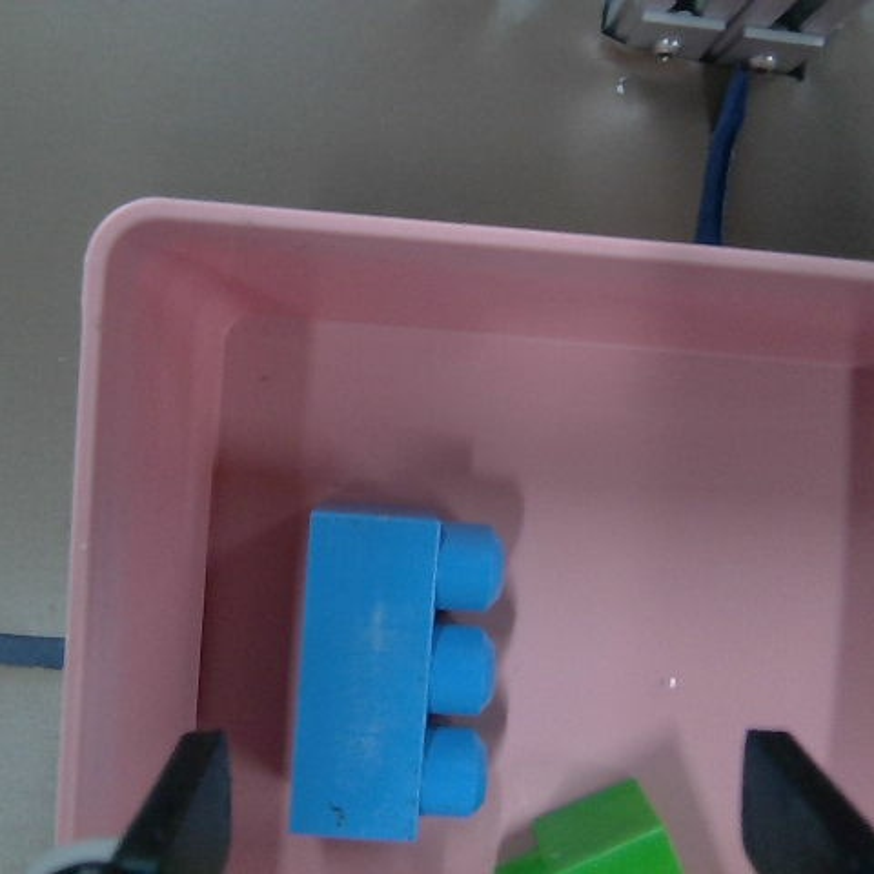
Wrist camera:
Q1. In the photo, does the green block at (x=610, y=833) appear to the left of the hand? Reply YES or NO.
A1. NO

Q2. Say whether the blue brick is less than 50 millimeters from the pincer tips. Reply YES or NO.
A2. NO

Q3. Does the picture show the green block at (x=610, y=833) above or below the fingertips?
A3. In the picture, the green block at (x=610, y=833) is below the fingertips.

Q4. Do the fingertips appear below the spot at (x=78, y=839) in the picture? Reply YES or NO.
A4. NO.

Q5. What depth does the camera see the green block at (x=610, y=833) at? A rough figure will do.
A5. About 294 millimeters.

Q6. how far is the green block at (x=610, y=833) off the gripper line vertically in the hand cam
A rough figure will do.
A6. Target offset 94 millimeters down.

